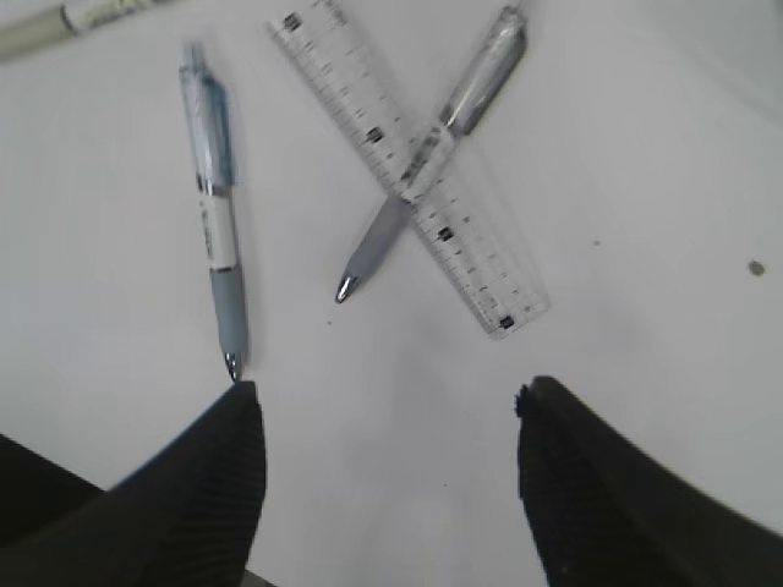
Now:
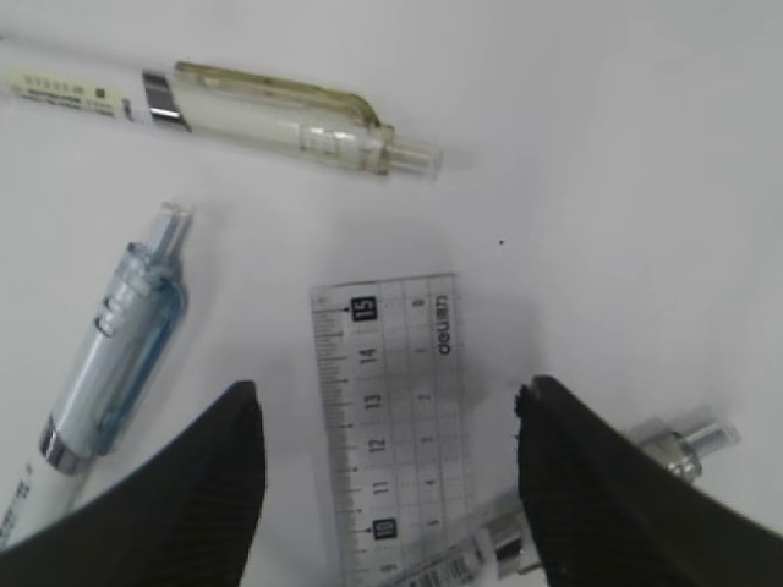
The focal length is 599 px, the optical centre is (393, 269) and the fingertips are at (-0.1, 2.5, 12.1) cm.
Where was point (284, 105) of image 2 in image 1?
out of view
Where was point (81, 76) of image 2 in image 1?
out of view
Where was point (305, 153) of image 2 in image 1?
out of view
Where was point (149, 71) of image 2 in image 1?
out of view
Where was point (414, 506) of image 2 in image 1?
[383, 116]
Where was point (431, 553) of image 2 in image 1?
[408, 138]
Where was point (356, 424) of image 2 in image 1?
[327, 85]
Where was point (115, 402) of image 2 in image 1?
[222, 155]
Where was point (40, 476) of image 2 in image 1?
[210, 204]
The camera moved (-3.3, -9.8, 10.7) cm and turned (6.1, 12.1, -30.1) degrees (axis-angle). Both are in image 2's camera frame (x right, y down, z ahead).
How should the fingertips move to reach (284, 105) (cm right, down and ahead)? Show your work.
Match in image 1: out of view, so can't triangulate
Depth by eye: about 12.6 cm
Right of the camera = (x - centre x) * depth / focal length = (284 - 393) * 12.6 / 599 = -2.3 cm
Down from the camera = (y - centre y) * depth / focal length = (105 - 269) * 12.6 / 599 = -3.4 cm
Offset = (right, down, depth) - fingertips = (-2.3, -3.4, 12.6) - (-0.1, 2.5, 12.1) = (-2.2, -5.9, 0.5) cm
Between the fingers? no
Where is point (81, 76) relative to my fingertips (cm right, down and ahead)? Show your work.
Match in image 1: out of view, so can't triangulate
Depth by eye: about 12.4 cm
Right of the camera = (x - centre x) * depth / focal length = (81 - 393) * 12.4 / 599 = -6.5 cm
Down from the camera = (y - centre y) * depth / focal length = (76 - 269) * 12.4 / 599 = -4.0 cm
Offset = (right, down, depth) - fingertips = (-6.5, -4.0, 12.4) - (-0.1, 2.5, 12.1) = (-6.4, -6.5, 0.3) cm
Between the fingers? no
